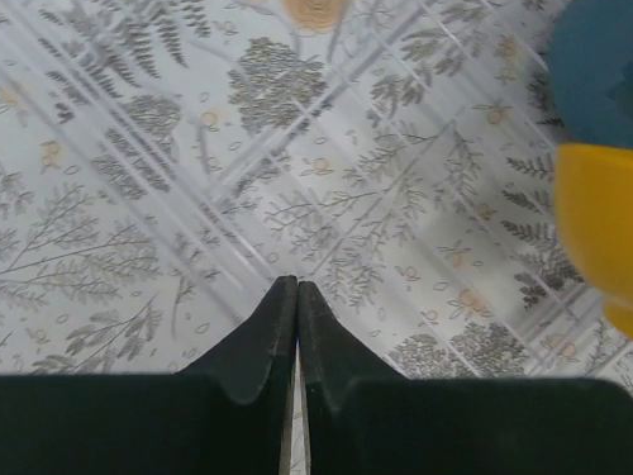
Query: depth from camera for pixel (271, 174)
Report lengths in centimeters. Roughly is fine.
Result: 30
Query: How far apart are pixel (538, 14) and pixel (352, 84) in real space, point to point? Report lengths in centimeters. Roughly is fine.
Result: 12
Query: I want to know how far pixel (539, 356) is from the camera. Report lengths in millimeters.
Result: 298
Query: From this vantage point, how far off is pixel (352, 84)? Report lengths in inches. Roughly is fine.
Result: 12
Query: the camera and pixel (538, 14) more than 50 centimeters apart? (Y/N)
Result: N
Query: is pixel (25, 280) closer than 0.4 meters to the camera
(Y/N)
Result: Y
